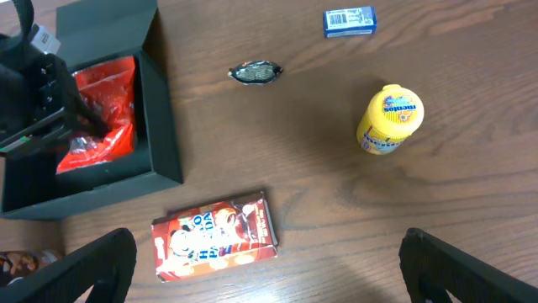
1. So how far away from us is the red snack bag at (215, 236) in this picture in cm?
31.6 cm
2. Is the separation between the yellow bottle at (392, 117) and the tool tip below 19 cm? Reply YES or NO.
NO
3. Is the red snack bag at (215, 236) sitting left or right of the fingertips?
left
